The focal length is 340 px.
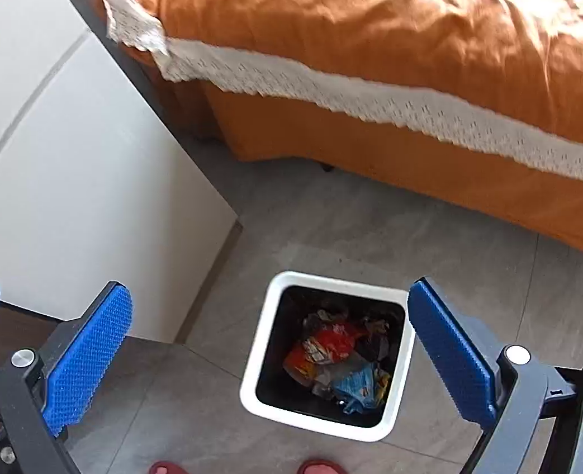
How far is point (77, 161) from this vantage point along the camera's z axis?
345 millimetres

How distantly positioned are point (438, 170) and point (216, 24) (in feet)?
1.403

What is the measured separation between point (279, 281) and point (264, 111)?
0.309 metres

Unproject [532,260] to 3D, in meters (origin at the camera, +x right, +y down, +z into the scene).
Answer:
(0.568, 0.076, 0.664)

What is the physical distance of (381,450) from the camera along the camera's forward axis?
606 mm

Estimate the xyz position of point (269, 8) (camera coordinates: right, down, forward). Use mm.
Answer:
(-26, -305, 387)

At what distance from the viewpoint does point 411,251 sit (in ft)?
2.436

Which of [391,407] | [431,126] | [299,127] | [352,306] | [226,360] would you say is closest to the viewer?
[391,407]

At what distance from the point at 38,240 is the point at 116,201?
12.9 cm

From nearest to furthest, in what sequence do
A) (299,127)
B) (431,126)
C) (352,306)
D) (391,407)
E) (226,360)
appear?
(391,407) → (431,126) → (299,127) → (352,306) → (226,360)

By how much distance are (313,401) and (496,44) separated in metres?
0.656

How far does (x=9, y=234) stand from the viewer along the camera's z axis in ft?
0.937

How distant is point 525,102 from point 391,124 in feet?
0.692

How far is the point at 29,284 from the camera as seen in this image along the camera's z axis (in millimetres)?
329

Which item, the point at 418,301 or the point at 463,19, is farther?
the point at 463,19

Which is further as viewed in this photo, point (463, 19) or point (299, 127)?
point (299, 127)

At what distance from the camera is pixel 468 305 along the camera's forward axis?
0.675 meters

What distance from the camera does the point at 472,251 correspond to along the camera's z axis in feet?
2.330

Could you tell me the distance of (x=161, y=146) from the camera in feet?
1.540

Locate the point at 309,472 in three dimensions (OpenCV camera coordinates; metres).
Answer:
(0.045, 0.487, 0.584)

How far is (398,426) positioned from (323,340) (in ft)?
0.855

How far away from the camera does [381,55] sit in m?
0.367
